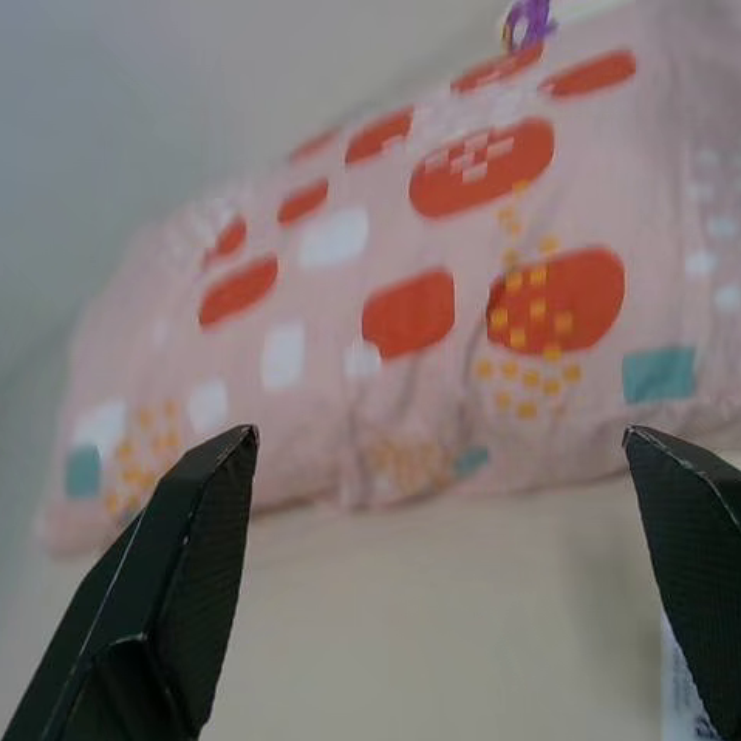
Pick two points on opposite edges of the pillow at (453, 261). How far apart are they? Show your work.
Actual size ≈ 29.3 cm
Endpoints: (426, 93), (490, 491)
Size in pixels = √((490 - 426)² + (491 - 93)²) = 403 px
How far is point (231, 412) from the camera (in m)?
0.42
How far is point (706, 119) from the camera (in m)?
0.35
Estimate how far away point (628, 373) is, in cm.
31.5
